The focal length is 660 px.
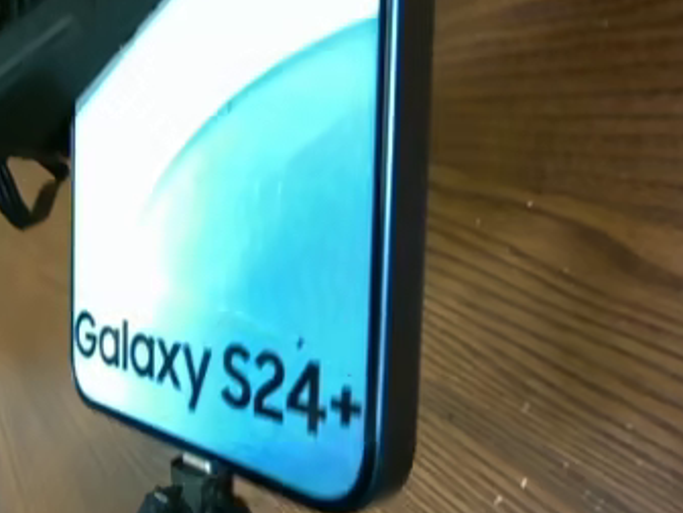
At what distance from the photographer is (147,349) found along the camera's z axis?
0.10 m

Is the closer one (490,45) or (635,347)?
(635,347)

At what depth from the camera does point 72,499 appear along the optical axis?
45.7 cm

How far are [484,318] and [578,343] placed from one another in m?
0.03

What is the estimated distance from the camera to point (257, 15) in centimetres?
8.7

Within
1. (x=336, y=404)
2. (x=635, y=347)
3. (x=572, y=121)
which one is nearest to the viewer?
(x=336, y=404)

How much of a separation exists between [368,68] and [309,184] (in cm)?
1.5

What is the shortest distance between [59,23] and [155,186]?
0.106 ft

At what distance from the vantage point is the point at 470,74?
26.3 centimetres

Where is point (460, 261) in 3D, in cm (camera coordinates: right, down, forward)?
(4.1, 0.2, 24.8)

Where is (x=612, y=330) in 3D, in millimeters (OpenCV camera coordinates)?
(76, 22, 205)

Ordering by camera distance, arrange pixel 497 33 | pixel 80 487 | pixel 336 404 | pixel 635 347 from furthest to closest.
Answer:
1. pixel 80 487
2. pixel 497 33
3. pixel 635 347
4. pixel 336 404

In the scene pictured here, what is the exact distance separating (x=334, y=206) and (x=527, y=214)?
165 millimetres

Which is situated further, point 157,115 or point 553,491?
point 553,491

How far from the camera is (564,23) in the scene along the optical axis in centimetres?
23.8

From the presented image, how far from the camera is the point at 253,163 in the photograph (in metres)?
0.09

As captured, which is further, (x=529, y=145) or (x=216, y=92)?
(x=529, y=145)

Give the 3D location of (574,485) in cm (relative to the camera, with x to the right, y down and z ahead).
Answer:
(6.6, 6.6, 20.3)

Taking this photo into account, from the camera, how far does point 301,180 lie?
8.2 centimetres

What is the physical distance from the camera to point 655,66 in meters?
0.21

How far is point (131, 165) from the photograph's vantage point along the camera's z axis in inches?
4.18

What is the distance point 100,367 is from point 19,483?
21.02 inches

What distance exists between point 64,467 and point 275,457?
466 millimetres
